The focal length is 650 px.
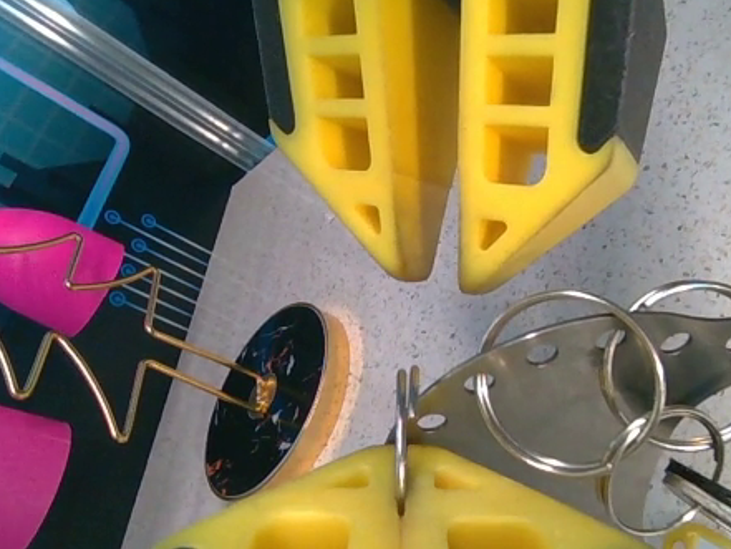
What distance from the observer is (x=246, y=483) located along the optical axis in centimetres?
45.3

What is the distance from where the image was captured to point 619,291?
12.06 inches

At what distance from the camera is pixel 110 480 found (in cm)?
63.3

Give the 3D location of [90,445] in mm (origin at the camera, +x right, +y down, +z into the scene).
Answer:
(-263, 163, 633)

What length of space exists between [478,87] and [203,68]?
0.785m

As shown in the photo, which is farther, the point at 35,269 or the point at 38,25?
the point at 38,25

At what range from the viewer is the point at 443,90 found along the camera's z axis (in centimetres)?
13.0

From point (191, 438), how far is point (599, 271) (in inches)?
16.76

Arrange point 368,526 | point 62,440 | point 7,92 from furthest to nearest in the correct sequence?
point 7,92
point 62,440
point 368,526

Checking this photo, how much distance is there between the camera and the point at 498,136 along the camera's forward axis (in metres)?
0.104

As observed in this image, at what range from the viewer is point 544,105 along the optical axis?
10.5 cm

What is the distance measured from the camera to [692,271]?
0.916ft

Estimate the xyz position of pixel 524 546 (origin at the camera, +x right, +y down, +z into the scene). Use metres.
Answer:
(0.018, 0.030, 0.072)

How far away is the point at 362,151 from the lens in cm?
12.5

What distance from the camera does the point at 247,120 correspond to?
87.8 centimetres

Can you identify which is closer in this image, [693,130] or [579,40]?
[579,40]

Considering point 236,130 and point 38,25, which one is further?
point 236,130

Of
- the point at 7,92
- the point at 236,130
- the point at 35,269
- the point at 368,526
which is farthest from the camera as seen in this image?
the point at 236,130

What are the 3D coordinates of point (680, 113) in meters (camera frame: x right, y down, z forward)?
(0.164, -0.084, 0.325)

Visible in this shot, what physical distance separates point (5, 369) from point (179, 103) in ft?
1.785

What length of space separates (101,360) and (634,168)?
0.664 meters

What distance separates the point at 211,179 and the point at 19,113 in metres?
0.234
